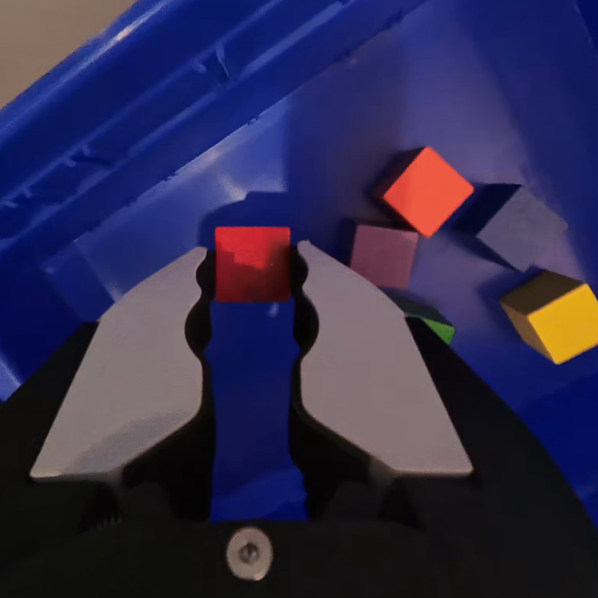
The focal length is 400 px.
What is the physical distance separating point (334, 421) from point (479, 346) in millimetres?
155

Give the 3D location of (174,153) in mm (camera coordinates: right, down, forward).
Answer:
(-51, -60, 156)

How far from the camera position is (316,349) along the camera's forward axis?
8.9 cm

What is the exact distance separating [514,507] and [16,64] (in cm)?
23.6

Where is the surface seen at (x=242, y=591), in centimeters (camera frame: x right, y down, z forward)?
(-0.7, 3.4, 4.9)

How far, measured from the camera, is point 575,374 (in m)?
0.211

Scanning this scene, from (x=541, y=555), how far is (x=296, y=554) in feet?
0.109

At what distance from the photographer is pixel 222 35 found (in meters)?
0.097

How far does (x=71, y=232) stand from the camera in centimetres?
17.1

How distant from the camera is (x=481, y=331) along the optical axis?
0.672ft

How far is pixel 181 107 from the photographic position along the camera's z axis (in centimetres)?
12.2

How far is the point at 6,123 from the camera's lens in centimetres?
8.1

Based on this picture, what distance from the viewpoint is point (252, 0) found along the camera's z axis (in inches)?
3.56

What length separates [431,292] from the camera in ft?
0.652

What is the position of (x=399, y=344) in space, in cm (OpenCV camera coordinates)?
(2.1, 0.9, 9.2)
